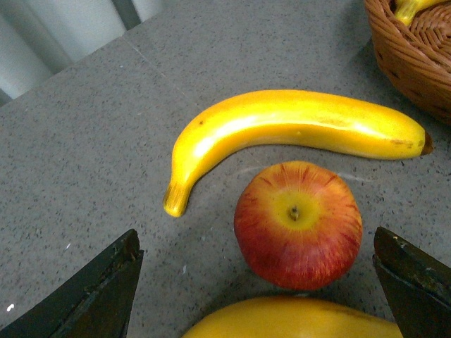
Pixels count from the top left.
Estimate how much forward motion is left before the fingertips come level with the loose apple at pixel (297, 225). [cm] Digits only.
2.9

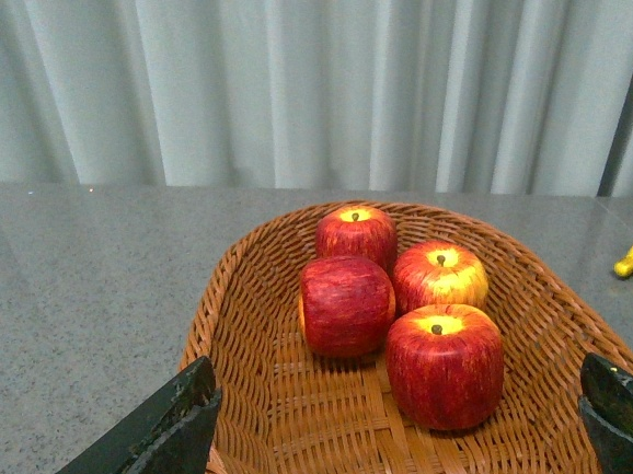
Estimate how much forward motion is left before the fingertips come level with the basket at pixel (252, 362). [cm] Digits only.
13.6

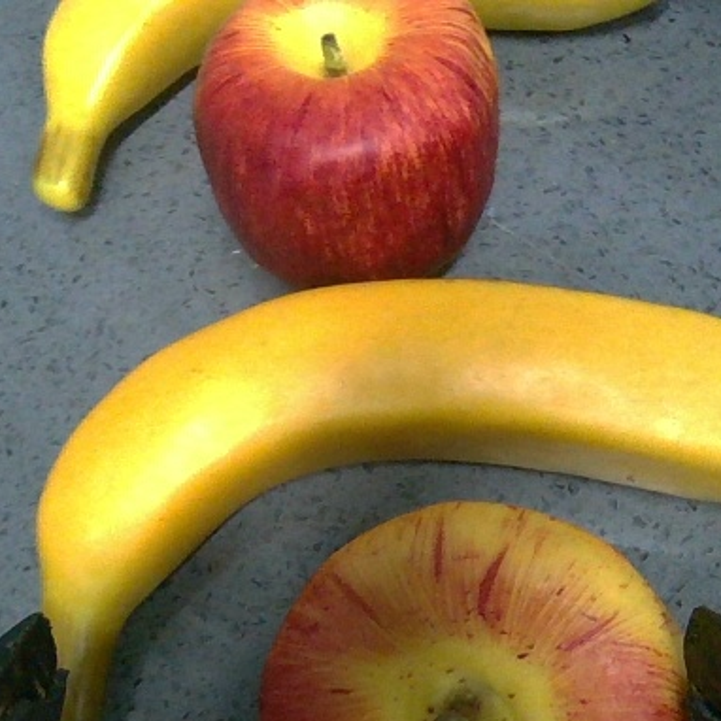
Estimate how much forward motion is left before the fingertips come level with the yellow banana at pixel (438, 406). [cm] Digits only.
5.8

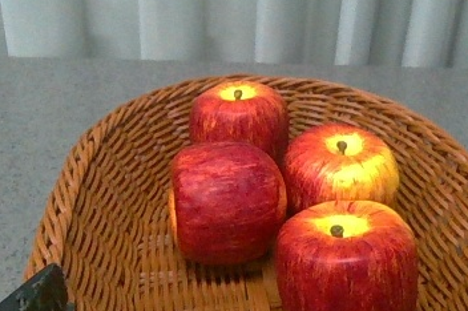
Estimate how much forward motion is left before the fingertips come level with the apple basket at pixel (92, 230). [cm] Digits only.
14.7

